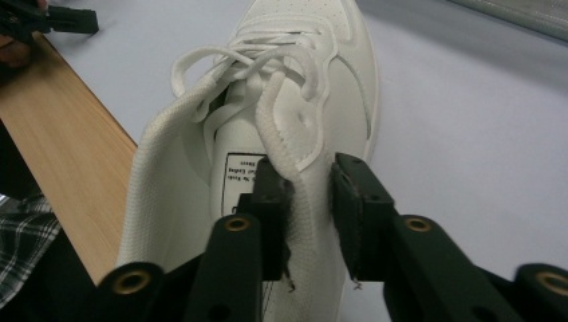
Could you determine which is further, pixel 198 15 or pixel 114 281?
pixel 198 15

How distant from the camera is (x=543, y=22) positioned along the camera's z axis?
0.648 ft

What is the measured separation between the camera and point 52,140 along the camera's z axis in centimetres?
28.9

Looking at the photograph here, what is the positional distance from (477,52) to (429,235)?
19.8 cm

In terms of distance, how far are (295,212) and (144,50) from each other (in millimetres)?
275

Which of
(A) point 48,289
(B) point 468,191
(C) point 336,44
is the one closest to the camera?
(C) point 336,44

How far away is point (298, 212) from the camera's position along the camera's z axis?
0.09 m

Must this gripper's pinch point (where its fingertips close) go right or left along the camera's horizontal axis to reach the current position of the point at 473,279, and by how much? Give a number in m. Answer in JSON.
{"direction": "right", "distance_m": 0.026}

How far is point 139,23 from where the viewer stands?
0.31m

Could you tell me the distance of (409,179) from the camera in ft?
0.59

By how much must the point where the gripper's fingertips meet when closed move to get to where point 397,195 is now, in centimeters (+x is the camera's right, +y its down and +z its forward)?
(6.1, 1.5, 6.6)

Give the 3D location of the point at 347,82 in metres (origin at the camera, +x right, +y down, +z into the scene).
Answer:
(0.033, -0.040, 0.149)

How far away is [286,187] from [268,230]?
1.6cm

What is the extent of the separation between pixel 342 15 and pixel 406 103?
0.08m

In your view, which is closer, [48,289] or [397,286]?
[397,286]

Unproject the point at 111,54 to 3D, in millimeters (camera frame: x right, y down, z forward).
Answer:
(-176, -109, 296)

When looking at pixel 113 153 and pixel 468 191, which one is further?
pixel 113 153

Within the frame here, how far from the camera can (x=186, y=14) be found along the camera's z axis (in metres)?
0.30

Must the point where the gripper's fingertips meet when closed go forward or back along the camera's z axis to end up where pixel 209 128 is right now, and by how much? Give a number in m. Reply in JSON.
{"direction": "forward", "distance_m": 0.034}

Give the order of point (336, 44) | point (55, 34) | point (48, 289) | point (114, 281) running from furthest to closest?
point (55, 34)
point (48, 289)
point (336, 44)
point (114, 281)

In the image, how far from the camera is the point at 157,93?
25.9 centimetres

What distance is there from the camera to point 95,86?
0.28 metres

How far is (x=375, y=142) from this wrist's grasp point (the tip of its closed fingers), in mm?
98

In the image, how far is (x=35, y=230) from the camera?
0.28 meters

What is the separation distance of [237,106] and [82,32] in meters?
0.28

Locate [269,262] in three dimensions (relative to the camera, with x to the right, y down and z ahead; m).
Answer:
(-0.004, 0.027, 0.078)

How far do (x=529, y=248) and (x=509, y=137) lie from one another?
2.61 inches
